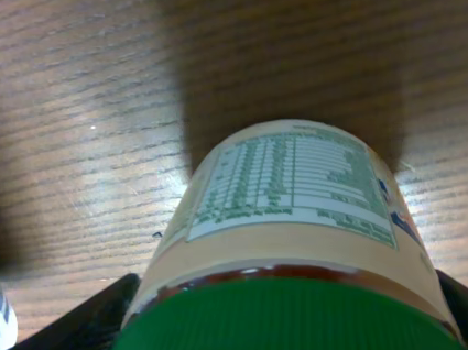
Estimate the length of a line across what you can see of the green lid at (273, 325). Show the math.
Real size ≈ 5.5 cm
Edges: (128, 325), (439, 325)
Size in pixels = 439 - 128 = 311 px
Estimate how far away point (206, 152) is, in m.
0.112
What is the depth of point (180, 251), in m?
0.072
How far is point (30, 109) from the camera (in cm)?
10.8
